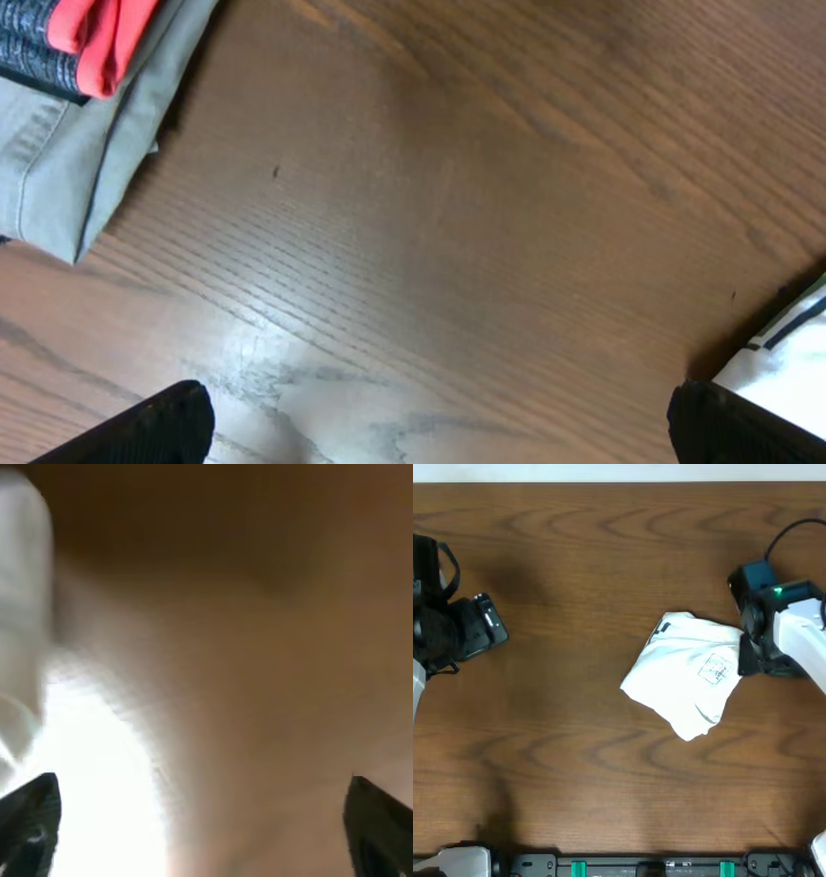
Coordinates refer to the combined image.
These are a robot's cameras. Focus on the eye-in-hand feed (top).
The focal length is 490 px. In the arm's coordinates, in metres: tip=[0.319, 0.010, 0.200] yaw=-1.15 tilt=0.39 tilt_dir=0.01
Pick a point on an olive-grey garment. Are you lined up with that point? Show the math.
Olive-grey garment: pixel (62, 156)
Where the gripper would land: (385, 251)
Offset right in the image ≈ -0.157 m
Offset up in the image ≈ 0.054 m
Image right, in the arm's axes = (cos(yaw), sin(yaw)) = (cos(-1.15), sin(-1.15)) = (0.408, -0.913)
Image up, in the arm's axes = (-sin(yaw), cos(yaw)) = (0.913, 0.408)
Move = offset right · image right + offset up · image up = -0.157 · (0.408, -0.913) + 0.054 · (0.913, 0.408) = (-0.015, 0.165) m
Goal = tip + move = (0.319, 0.010) + (-0.015, 0.165) = (0.304, 0.175) m
Length of the move = √((-0.015)² + 0.165²) = 0.166 m
Lined up (within 0.02 m)? 0.166 ≥ 0.02, so no
